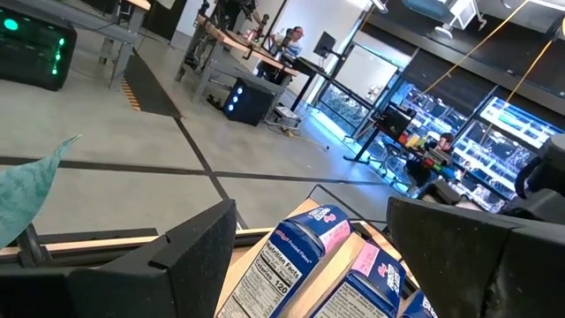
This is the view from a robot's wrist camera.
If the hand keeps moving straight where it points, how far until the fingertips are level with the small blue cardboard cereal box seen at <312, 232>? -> 3.3 inches.
